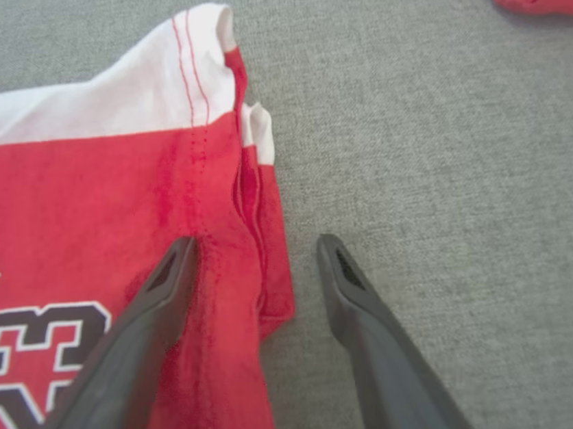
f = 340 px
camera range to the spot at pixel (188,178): 4.5 in
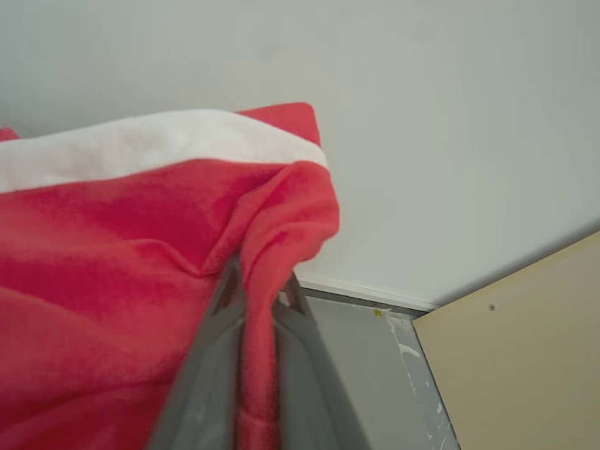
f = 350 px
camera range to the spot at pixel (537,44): 15.0 in
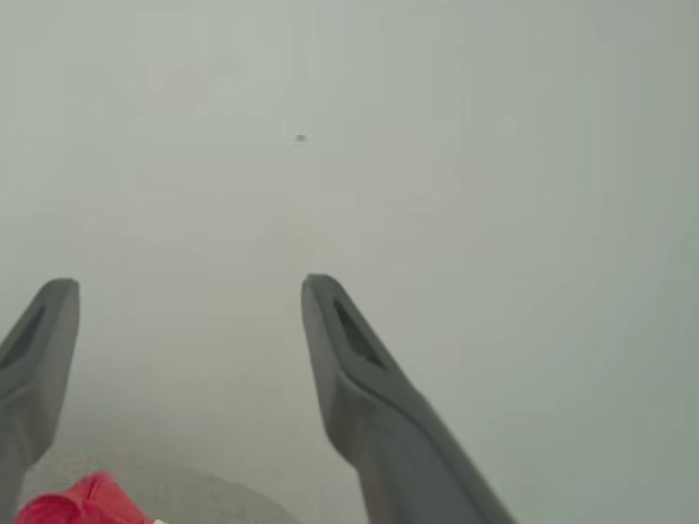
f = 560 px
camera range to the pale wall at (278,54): 14.7 in
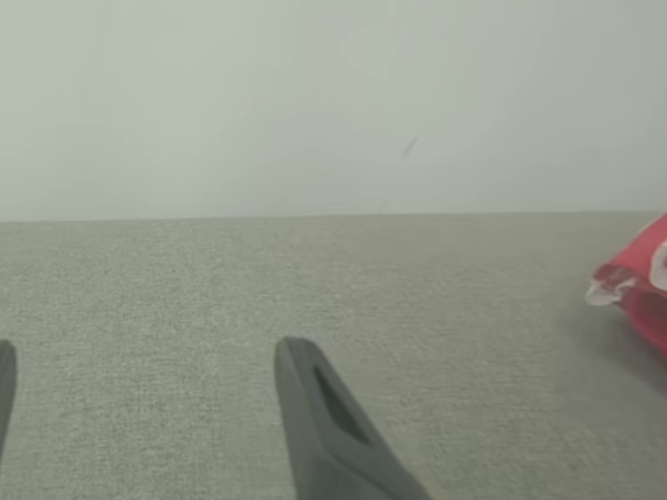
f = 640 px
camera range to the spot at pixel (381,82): 24.5 in
